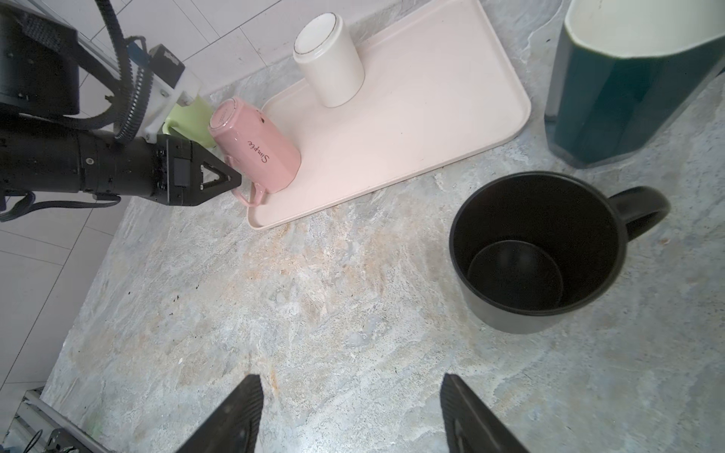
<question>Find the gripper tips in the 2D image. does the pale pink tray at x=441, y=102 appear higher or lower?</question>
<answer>In the 2D image, the pale pink tray at x=441, y=102 appears higher than the gripper tips.</answer>
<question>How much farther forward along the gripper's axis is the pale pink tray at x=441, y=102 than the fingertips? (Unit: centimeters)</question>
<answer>Around 29.6cm to go.</answer>
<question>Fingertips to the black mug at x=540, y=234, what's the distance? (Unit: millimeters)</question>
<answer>About 189mm from the black mug at x=540, y=234.</answer>
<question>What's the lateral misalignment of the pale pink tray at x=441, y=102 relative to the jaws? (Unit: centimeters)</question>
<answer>My estimate is 11.1cm to the right.</answer>
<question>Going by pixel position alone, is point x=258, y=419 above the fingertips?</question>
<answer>No.</answer>
